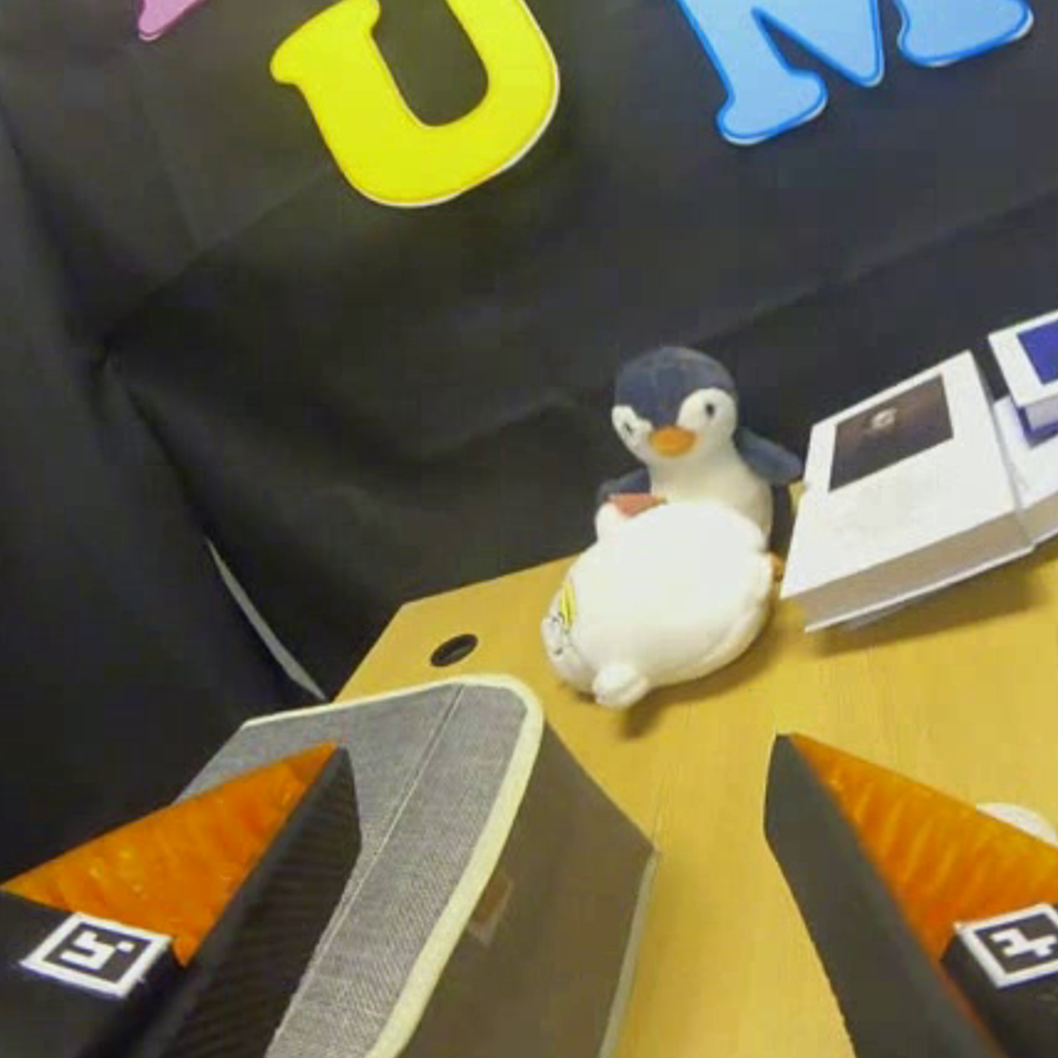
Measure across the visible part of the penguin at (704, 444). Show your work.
Physical size ≈ 14.8 cm
Edge pixels: (617, 434), (792, 455)
Size in pixels = √((792 - 617)² + (455 - 434)²) = 176 px
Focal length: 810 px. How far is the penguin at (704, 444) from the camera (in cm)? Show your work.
Depth = focal length · physical size / size in pixels = 810 · 14.8 / 176 = 68.1 cm
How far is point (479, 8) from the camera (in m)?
0.766
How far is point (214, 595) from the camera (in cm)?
107.2
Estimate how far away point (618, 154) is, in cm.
79.9
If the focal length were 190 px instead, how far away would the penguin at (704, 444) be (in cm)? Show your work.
Depth = focal length · physical size / size in pixels = 190 · 14.8 / 176 = 16.0 cm
